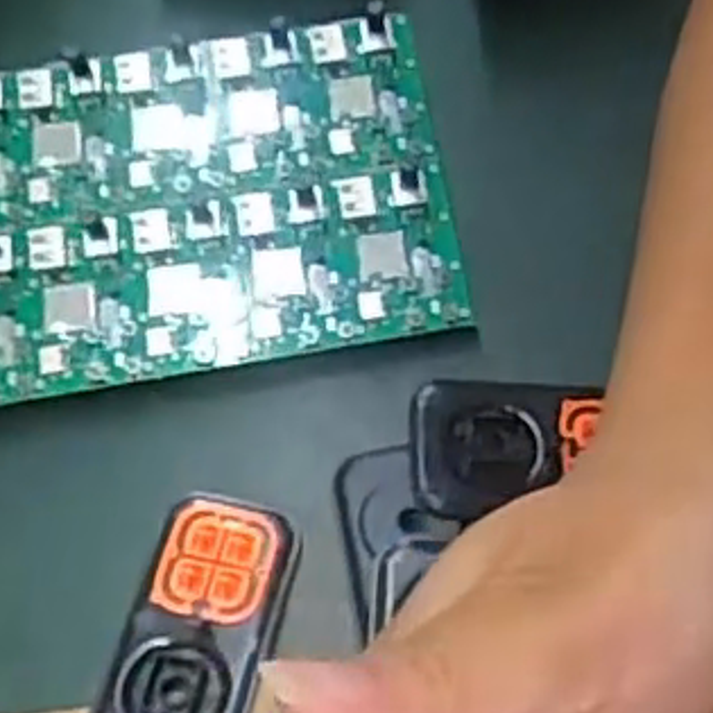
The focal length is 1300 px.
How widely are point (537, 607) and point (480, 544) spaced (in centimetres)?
2.0

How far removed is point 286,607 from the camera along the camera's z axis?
359 mm

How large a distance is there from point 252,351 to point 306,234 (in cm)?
4.0

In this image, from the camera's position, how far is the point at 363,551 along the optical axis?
1.151 ft

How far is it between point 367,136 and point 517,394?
0.094 m

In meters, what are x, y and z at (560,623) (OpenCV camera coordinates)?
(0.036, 0.047, 0.235)

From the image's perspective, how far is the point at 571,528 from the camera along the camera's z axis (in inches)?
9.83

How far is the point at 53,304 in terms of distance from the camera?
0.386 m

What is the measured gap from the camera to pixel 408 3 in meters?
0.451

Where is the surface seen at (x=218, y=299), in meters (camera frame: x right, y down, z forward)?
(-0.040, -0.017, 0.383)

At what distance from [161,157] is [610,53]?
0.160 meters

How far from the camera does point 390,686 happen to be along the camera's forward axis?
0.734 ft

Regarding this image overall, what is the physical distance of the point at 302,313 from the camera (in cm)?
38.1

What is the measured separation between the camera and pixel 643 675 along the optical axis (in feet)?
0.773

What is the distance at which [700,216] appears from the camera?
13.02 inches

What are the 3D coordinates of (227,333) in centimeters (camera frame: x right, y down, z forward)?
(-3.7, -0.7, 38.0)

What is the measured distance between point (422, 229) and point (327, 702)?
19.9 centimetres

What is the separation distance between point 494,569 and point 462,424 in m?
0.119
